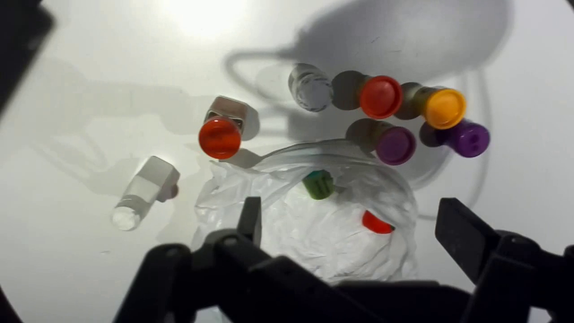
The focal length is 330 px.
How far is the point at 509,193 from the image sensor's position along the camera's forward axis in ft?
1.733

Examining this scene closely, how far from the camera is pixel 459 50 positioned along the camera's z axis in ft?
1.409

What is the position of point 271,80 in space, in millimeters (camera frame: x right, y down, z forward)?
(-23, -108, 428)

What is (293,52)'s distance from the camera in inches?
16.38

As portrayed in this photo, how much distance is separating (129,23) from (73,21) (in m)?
0.064

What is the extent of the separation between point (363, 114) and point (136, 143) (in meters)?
0.314

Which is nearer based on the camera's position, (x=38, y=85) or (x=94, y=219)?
(x=38, y=85)

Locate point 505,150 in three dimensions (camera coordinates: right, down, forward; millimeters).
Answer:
(324, -19, 494)

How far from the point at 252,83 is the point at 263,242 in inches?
9.56

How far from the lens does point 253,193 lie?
0.398m

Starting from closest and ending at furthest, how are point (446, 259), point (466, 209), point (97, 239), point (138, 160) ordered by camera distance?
point (466, 209) → point (138, 160) → point (97, 239) → point (446, 259)

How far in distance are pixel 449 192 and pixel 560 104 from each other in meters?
0.194

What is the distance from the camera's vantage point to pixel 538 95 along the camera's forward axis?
463 mm

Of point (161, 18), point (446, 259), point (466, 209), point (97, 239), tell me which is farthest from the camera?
point (446, 259)

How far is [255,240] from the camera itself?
0.131 metres

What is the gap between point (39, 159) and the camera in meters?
0.448

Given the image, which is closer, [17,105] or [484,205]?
[17,105]

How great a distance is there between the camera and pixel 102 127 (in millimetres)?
437

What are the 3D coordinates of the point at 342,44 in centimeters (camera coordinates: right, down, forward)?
(6.7, -15.0, 41.6)

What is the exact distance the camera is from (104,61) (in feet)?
1.325

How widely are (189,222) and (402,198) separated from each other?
0.314m

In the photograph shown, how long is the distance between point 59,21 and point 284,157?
0.307m

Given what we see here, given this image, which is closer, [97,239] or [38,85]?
[38,85]
